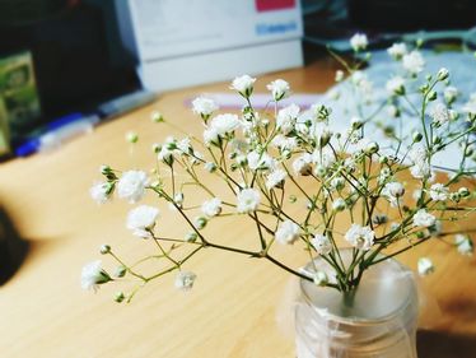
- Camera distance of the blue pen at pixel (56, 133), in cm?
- Estimated at 84.1 cm.
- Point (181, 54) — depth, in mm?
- It's roughly 939 mm from the lens.
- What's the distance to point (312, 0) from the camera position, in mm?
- 1110 mm from the camera.
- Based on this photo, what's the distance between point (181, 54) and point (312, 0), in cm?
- The distance is about 23.6 cm.
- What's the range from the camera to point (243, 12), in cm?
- Depth: 94.9 cm.
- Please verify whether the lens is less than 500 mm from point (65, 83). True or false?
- False
